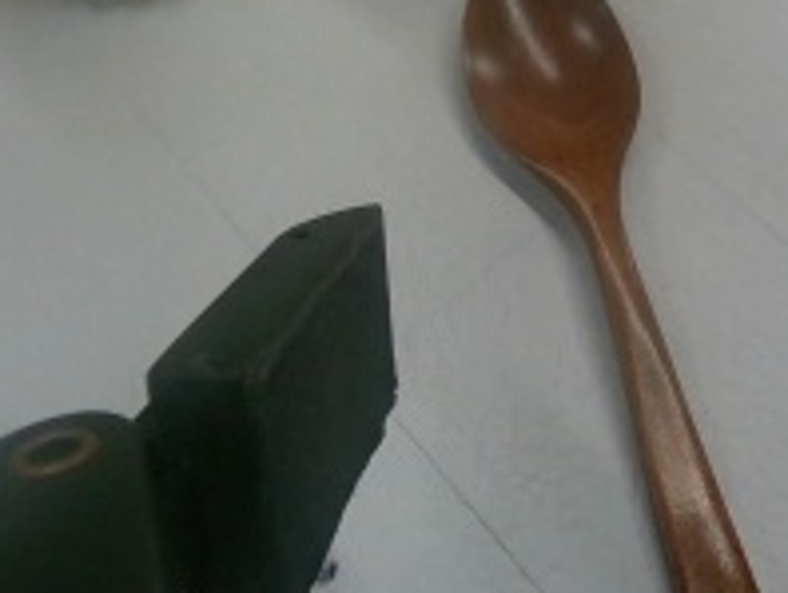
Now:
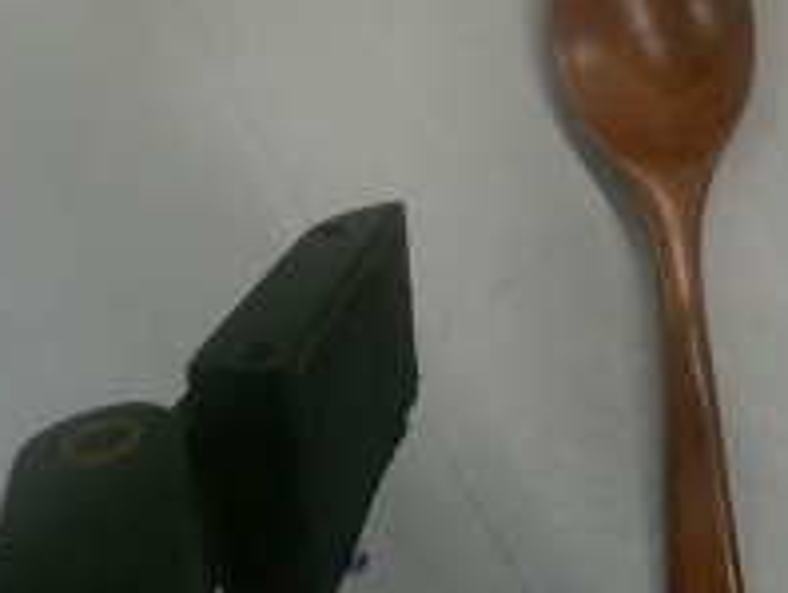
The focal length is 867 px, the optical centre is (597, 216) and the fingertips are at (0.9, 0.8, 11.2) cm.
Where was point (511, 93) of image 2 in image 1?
[440, 146]
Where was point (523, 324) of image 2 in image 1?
[479, 324]
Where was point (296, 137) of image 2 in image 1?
[255, 207]
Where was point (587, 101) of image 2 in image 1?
[503, 132]
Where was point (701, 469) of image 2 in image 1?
[665, 417]
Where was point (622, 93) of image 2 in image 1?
[536, 129]
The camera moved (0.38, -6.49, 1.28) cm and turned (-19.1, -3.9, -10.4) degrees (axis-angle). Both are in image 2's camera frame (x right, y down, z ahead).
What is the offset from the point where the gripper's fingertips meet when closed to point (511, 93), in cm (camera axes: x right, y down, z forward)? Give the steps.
Same point in image 1: (440, 146)
Lens distortion: small
With the camera's turn undone = (440, 146) rotated by (19.1, 3.9, 10.4) degrees = (533, -186)
Parallax in y = -186 - 93 = -279 px
Pixels from centre = -186 - 216 = -402 px
Depth = (focal length · move down - pixels from centre · move ahead) / parallax = (867 · (-6.49) - (-402) · 1.28) / (-279) = (-5626.83 - (-514.56)) / (-279) = -5112.27 / (-279) = 18.3 cm
Right of the camera = (x - centre x) · depth / focal length = (511 - 597) · 18.3 / 867 = -1.8 cm
Down from the camera = (y - centre y) · depth / focal length = (93 - 216) · 18.3 / 867 = -2.6 cm
Offset = (right, down, depth) - fingertips = (-1.8, -2.6, 18.3) - (0.9, 0.8, 11.2) = (-2.7, -3.4, 7.1) cm
If I closed now, would that point be between the fingertips? no
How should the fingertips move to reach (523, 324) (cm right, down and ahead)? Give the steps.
Same point in image 1: (479, 324)
Lens distortion: small
With the camera's turn undone = (479, 324) rotated by (19.1, 3.9, 10.4) degrees = (546, 15)
Parallax in y = 15 - 324 = -309 px
Pixels from centre = 15 - 216 = -201 px
Depth = (focal length · move down - pixels from centre · move ahead) / parallax = (867 · (-6.49) - (-201) · 1.28) / (-309) = (-5626.83 - (-257.28)) / (-309) = -5369.55 / (-309) = 17.4 cm
Right of the camera = (x - centre x) · depth / focal length = (523 - 597) · 17.4 / 867 = -1.5 cm
Down from the camera = (y - centre y) · depth / focal length = (324 - 216) · 17.4 / 867 = 2.2 cm
Offset = (right, down, depth) - fingertips = (-1.5, 2.2, 17.4) - (0.9, 0.8, 11.2) = (-2.4, 1.4, 6.2) cm
If I closed now, would that point be between the fingertips? no
